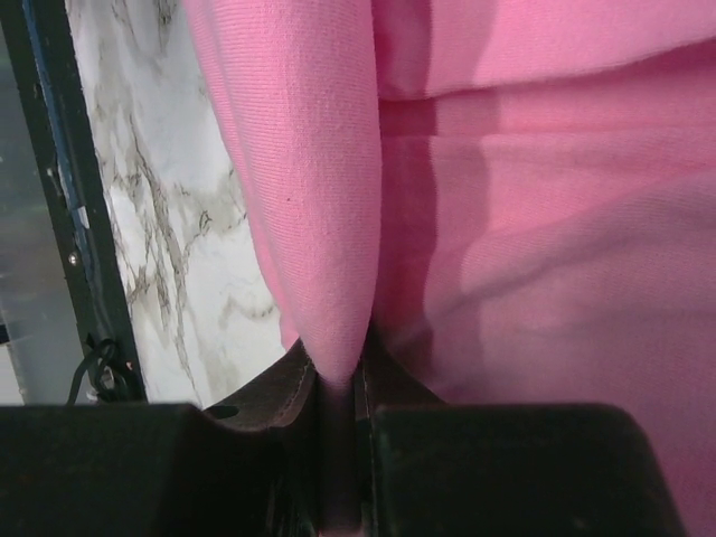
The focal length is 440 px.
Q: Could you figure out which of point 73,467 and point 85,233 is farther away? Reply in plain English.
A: Between point 73,467 and point 85,233, the more distant from the lens is point 85,233.
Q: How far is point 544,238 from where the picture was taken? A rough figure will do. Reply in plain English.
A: The range from the camera to point 544,238 is 99 mm.
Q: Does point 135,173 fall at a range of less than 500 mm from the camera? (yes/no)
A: yes
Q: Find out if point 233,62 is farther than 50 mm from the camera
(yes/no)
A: yes
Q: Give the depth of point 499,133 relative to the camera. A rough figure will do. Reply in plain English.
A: Measured from the camera, point 499,133 is 102 mm away.
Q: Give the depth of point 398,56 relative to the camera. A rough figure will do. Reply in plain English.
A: The depth of point 398,56 is 103 mm.
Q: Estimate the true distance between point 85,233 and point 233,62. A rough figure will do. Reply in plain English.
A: The distance of point 85,233 from point 233,62 is about 300 mm.
